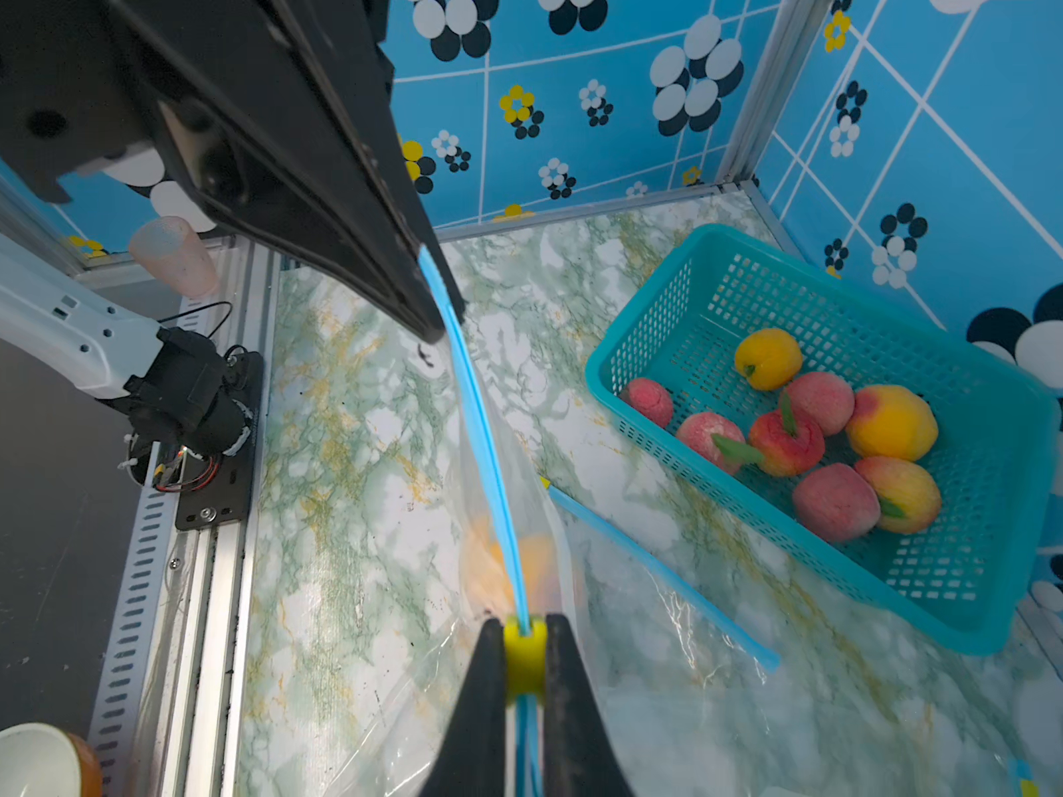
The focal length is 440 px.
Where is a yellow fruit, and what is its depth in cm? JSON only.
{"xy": [767, 358], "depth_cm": 48.5}
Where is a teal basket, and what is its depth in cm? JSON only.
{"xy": [727, 286], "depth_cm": 52.9}
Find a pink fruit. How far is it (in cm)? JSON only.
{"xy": [837, 502], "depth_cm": 40.1}
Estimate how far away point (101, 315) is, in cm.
35.3
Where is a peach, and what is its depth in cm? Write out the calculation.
Position in the image: (647, 394)
Edges: (629, 383), (672, 416)
Apparent size = √((672 - 629)² + (416 - 383)²) = 54 px
Actual size ≈ 5.4 cm
Distance from the camera = focal length × actual size / apparent size = 440 × 5.4 / 54 = 44.0 cm
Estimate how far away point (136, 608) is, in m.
0.422
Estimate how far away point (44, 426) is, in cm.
51.2
